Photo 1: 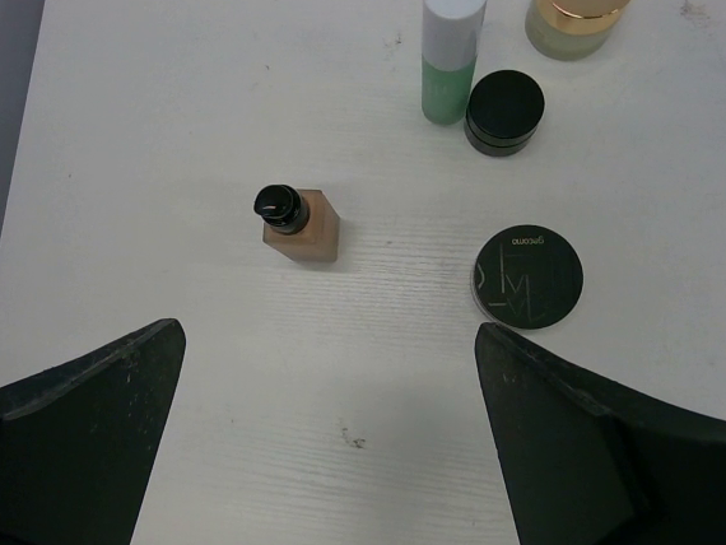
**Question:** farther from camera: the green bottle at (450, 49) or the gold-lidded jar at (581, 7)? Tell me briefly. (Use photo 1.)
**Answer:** The more distant is the gold-lidded jar.

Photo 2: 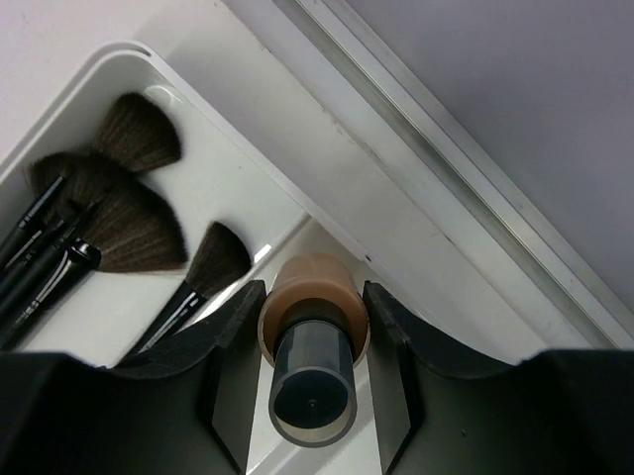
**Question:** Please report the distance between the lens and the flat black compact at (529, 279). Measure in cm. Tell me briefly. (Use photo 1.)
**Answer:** Approximately 29.0 cm.

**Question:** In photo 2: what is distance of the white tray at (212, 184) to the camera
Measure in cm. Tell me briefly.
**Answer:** About 18.7 cm from the camera.

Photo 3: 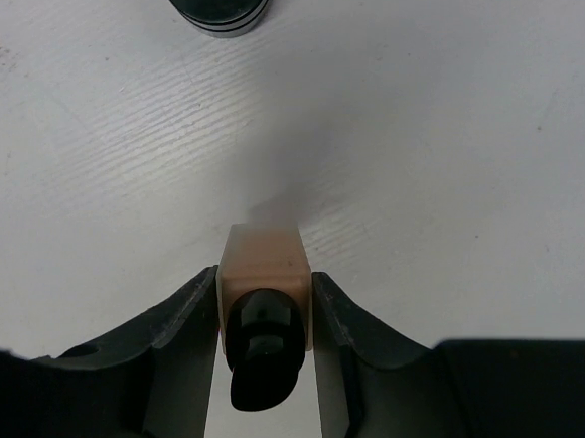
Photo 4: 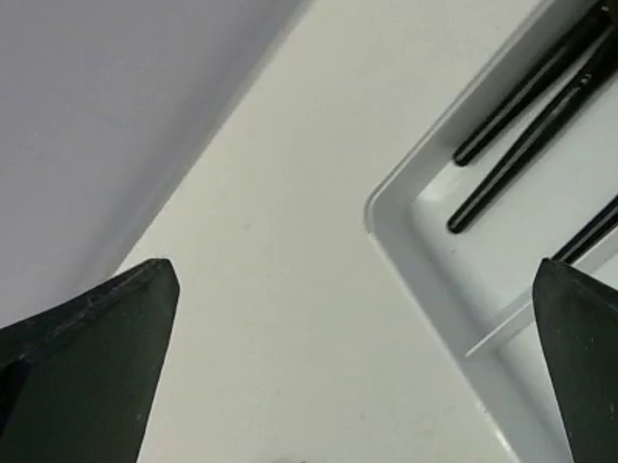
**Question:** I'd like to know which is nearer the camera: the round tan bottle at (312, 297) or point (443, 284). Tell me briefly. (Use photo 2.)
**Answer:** It looks like the round tan bottle at (312, 297) is nearer.

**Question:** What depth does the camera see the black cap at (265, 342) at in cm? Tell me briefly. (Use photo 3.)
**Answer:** Roughly 10.2 cm.

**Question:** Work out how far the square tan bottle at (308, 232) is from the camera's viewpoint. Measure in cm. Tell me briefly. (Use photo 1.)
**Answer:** Around 26.8 cm.

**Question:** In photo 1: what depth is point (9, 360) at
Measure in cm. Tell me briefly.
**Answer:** It's about 34.7 cm away.

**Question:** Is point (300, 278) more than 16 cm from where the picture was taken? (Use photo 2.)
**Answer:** No.

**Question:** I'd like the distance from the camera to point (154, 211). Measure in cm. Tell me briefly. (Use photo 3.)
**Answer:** Depth: 20.3 cm.

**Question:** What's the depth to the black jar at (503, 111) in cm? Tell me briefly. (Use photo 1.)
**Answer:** Its depth is about 30.1 cm.

